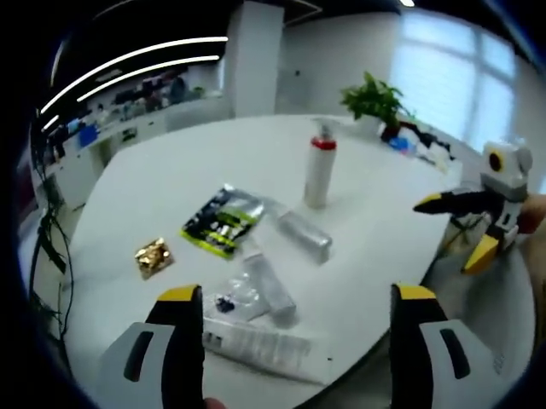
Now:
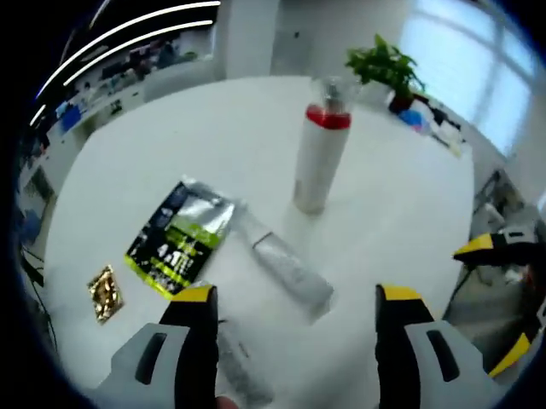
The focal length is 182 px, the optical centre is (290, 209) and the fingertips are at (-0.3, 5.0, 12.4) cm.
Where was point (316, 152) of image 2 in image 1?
[318, 165]
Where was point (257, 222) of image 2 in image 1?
[282, 205]
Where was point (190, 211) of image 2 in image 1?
[234, 204]
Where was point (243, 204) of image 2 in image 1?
[271, 200]
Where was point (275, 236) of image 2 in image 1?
[294, 213]
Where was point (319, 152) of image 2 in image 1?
[320, 164]
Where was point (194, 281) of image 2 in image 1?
[238, 243]
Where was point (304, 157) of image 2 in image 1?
[311, 168]
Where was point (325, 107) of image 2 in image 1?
[321, 138]
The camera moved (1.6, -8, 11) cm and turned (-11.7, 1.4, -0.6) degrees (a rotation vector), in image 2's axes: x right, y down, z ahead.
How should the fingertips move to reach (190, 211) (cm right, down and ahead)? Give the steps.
Same point in image 1: (234, 204)
Lens distortion: noticeable, but triangulation still works here
With the camera's turn undone = (234, 204) rotated by (11.7, -1.4, 0.6) degrees = (228, 165)
Disparity in y = 165 − 211 = -46 px
Pixels from centre = 165 − 209 = -44 px
Depth = (focal length × move down − pixels from centre × move ahead) / disparity = (182 × (-8) − (-44) × 11) / (-46) = (-1456 − (-484)) / (-46) = -972 / (-46) = 21.1 cm
Right of the camera ≈ -12.9 cm
Down from the camera ≈ 0.2 cm
From the fingertips = (right, down, depth) − fingertips = (-12.9, 0.2, 21.1) − (-0.3, 5.0, 12.4) = (-12.6, -4.8, 8.7) cm
Between the fingers? no
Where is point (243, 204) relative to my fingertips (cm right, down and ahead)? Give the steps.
Same point in image 1: (271, 200)
Lens distortion: small
With the camera's turn undone = (271, 200) rotated by (11.7, -1.4, 0.6) degrees = (266, 162)
Disparity in y = 162 − 204 = -42 px
Pixels from centre = 162 − 209 = -47 px
Depth = (focal length × move down − pixels from centre × move ahead) / disparity = (182 × (-8) − (-47) × 11) / (-42) = (-1456 − (-517)) / (-42) = -939 / (-42) = 22.4 cm
Right of the camera = (x − centre x) × depth / focal length = (243 − 290) × 22.4 / 182 = -5.8 cm
Down from the camera = (y − centre y) × depth / focal length = (204 − 209) × 22.4 / 182 = -0.6 cm
From the fingertips = (right, down, depth) − fingertips = (-5.8, -0.6, 22.4) − (-0.3, 5.0, 12.4) = (-5.5, -5.6, 10.0) cm
Between the fingers? no
